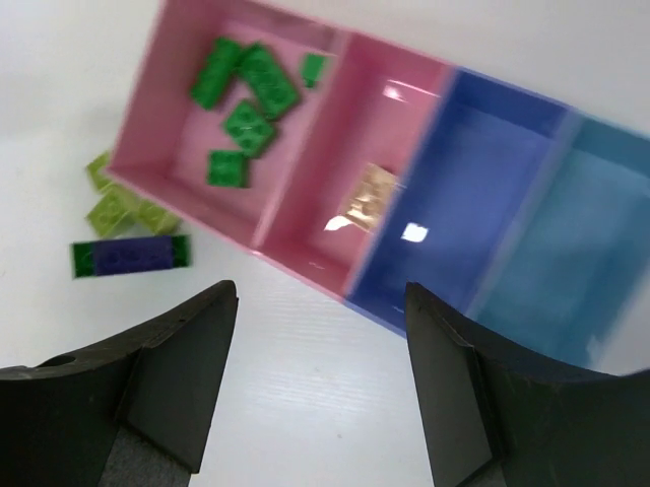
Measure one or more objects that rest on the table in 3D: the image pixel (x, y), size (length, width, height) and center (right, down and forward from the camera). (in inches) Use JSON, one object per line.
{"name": "dark purple block", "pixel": [114, 257], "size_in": [1.9, 1.2, 2.4], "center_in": [-6.5, 0.4, 14.4]}

